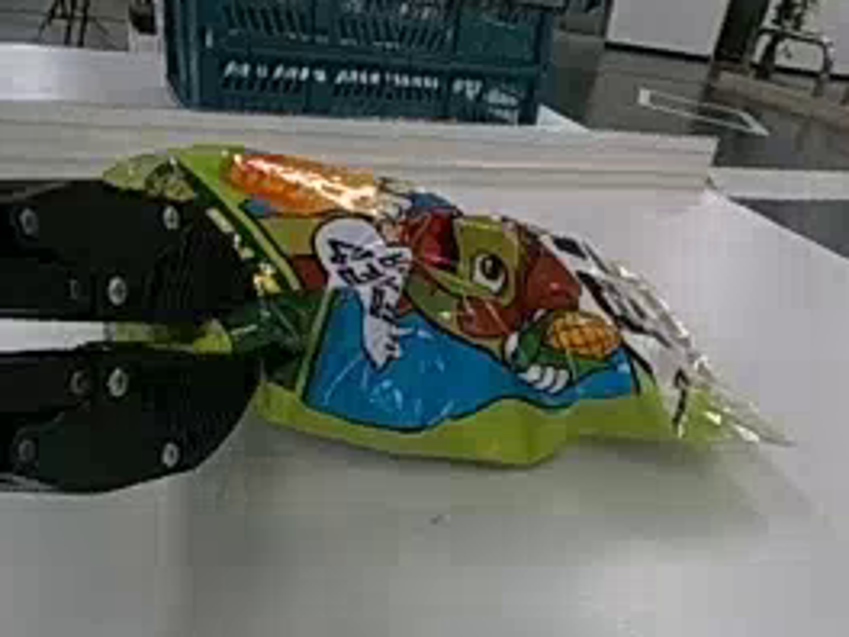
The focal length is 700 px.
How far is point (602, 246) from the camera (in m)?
0.452
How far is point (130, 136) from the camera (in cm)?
43.6
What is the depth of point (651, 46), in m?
9.793
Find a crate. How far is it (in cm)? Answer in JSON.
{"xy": [303, 43], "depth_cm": 51.3}
